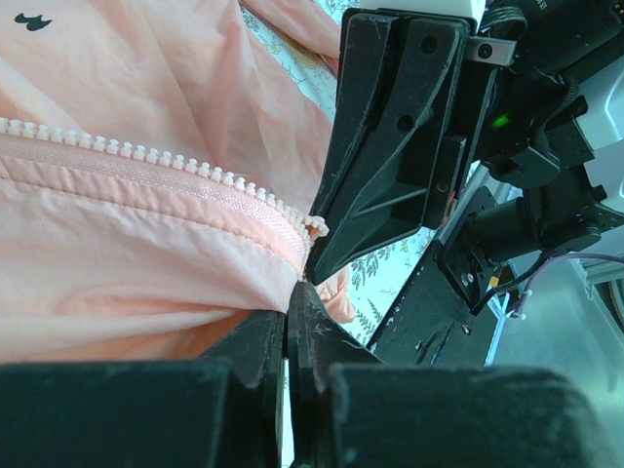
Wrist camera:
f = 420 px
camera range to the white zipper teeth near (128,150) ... 107 mm
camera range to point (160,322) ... 118 mm
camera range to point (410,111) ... 179 mm
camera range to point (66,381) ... 31 mm
